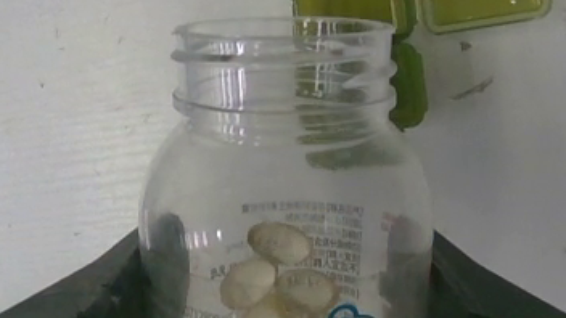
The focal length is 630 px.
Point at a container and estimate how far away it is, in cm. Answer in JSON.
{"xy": [287, 211], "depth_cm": 9.2}
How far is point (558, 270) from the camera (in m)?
0.236
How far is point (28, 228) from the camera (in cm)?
25.2
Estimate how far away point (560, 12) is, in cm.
22.4
